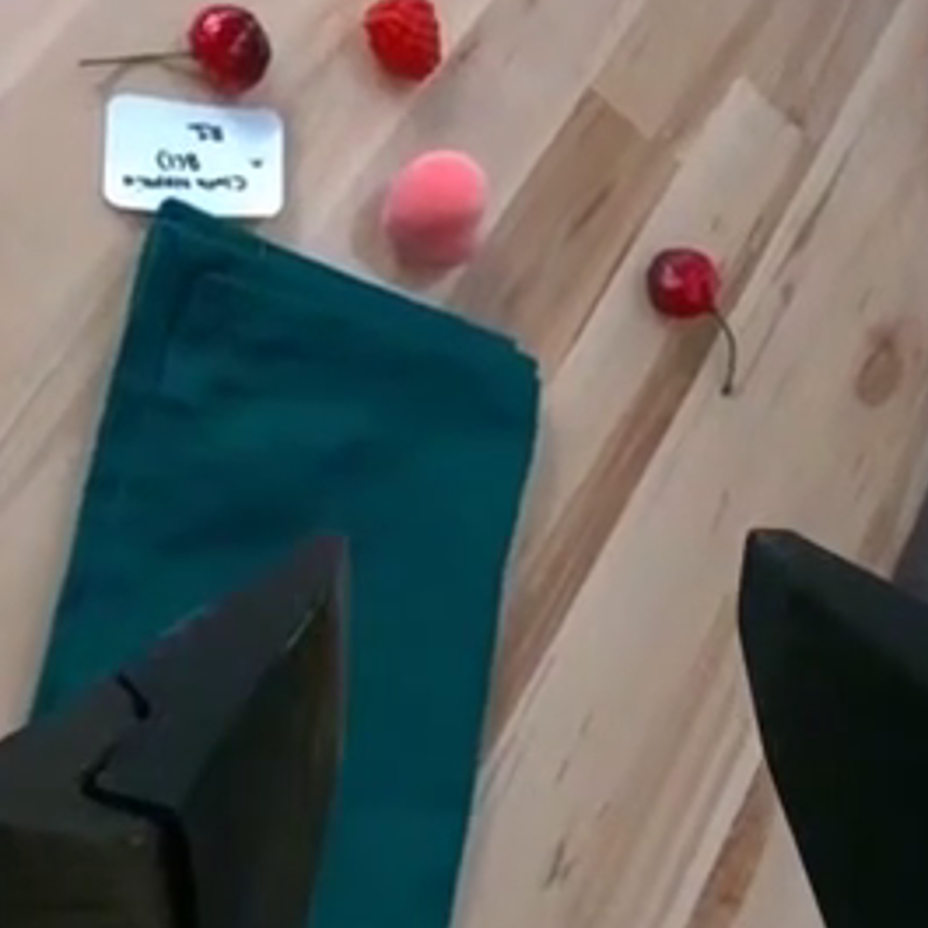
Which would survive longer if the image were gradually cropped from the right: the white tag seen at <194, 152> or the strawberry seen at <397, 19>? The white tag.
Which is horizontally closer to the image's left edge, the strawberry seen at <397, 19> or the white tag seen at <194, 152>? The white tag.
